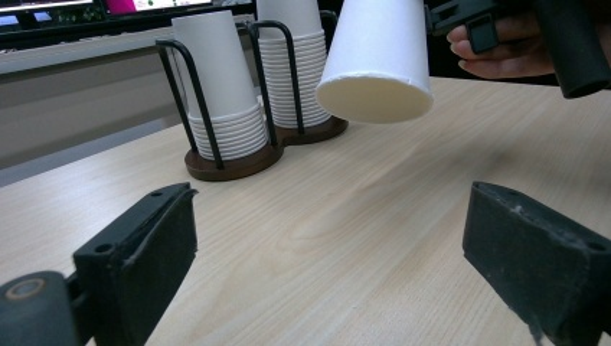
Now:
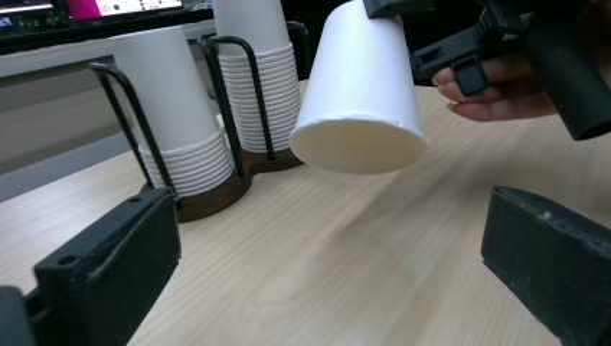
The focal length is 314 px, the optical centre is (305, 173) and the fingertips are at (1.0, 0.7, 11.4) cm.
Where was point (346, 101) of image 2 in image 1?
[365, 61]
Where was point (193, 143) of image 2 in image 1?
[236, 112]
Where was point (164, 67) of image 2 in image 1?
[217, 44]
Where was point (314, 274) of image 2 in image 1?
[339, 219]
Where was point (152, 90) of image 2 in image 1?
[205, 63]
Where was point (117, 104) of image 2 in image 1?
[172, 77]
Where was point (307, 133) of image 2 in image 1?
[331, 88]
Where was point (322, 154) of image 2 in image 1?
[344, 108]
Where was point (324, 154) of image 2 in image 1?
[346, 108]
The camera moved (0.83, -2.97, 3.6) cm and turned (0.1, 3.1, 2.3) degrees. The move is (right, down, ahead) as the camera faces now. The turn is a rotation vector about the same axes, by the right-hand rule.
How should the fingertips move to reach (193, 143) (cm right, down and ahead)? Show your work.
Same point in image 1: (236, 112)
Lens distortion: small
With the camera's turn undone = (236, 112) rotated by (-0.1, -3.1, -2.3) degrees = (216, 115)
Shift in y = 115 - 143 = -28 px
Pixels from centre = 115 - 173 = -58 px
Depth = (focal length × move down - pixels from centre × move ahead) / shift = (314 × (-2.97) - (-58) × 3.6) / (-28) = (-932.58 - (-208.8)) / (-28) = -723.78 / (-28) = 25.8 cm
Right of the camera = (x - centre x) × depth / focal length = (193 - 305) × 25.8 / 314 = -9.2 cm
Down from the camera = (y - centre y) × depth / focal length = (143 - 173) × 25.8 / 314 = -2.5 cm
From the fingertips = (right, down, depth) - fingertips = (-9.2, -2.5, 25.8) - (1.0, 0.7, 11.4) = (-10.2, -3.2, 14.4) cm
Is that point where the fingertips would close? no
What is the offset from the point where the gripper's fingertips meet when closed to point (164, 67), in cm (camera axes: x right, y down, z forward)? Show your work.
Same point in image 1: (217, 44)
Lens distortion: small
With the camera's turn undone = (217, 44) rotated by (-0.1, -3.1, -2.3) degrees = (193, 46)
Shift in x = 193 - 164 = 29 px
Pixels from centre = 193 - 305 = -112 px
Depth = (focal length × move right - pixels from centre × move ahead) / shift = (314 × 0.83 - (-112) × 3.6) / 29 = (260.62 - (-403.2)) / 29 = 663.82 / 29 = 22.9 cm
Right of the camera = (x - centre x) × depth / focal length = (164 - 305) × 22.9 / 314 = -10.3 cm
Down from the camera = (y - centre y) × depth / focal length = (67 - 173) × 22.9 / 314 = -7.7 cm
From the fingertips = (right, down, depth) - fingertips = (-10.3, -7.7, 22.9) - (1.0, 0.7, 11.4) = (-11.3, -8.4, 11.5) cm
Is that point where the fingertips would close? no
